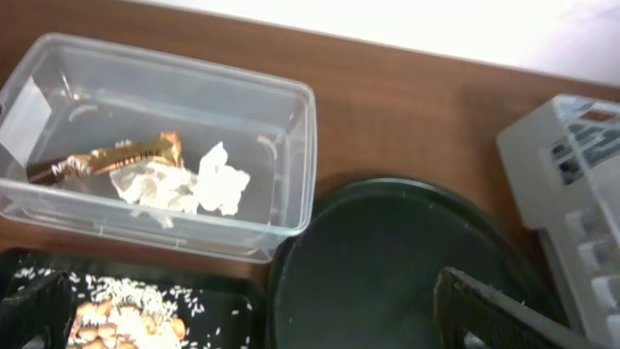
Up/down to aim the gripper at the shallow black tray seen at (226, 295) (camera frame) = down
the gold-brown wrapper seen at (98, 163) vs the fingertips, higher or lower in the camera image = higher
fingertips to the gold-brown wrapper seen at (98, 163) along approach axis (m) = 0.297
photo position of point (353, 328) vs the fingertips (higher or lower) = lower
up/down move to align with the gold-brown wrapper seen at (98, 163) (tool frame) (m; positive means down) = 0.113
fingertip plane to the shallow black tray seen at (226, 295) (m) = 0.224
